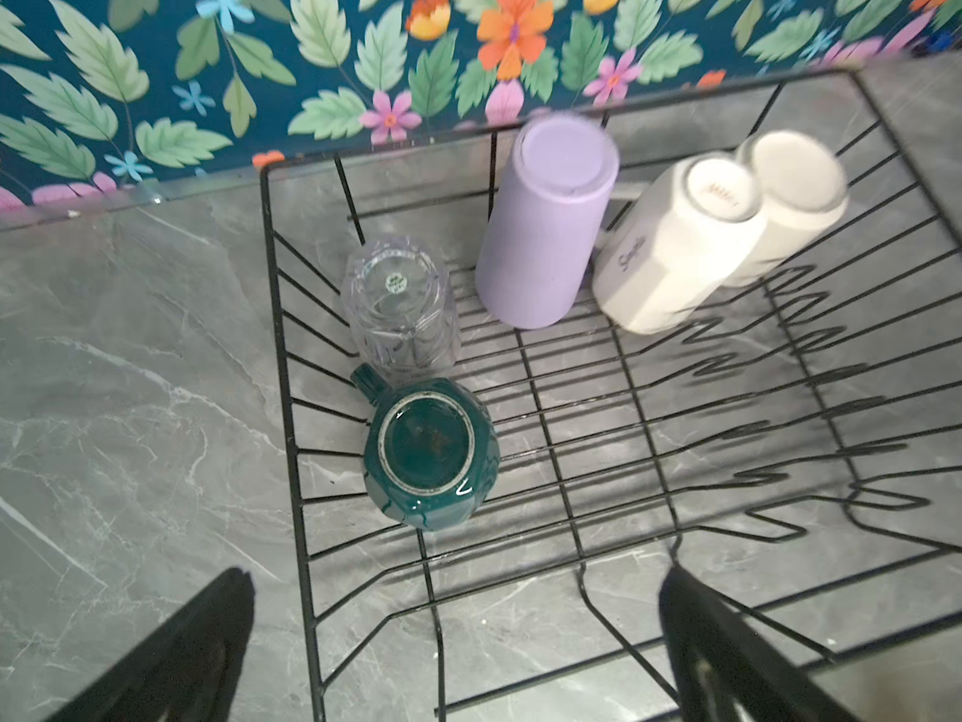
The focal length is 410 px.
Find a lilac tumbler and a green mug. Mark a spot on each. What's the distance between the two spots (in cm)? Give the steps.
Lilac tumbler: at (562, 167), depth ≈ 22.4 cm
Green mug: at (430, 457), depth ≈ 19.0 cm
Offset across the image ≈ 15.5 cm
Depth offset = 22.4 − 19.0 = 3.4 cm
Total distance = √(offset across the image² + depth offset²) = √(15.5² + 3.4²) = 15.9 cm
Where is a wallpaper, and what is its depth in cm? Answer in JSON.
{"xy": [63, 89], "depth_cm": 31.8}
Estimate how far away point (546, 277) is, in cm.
28.0
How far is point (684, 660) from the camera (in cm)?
8.1
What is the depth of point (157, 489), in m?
0.313
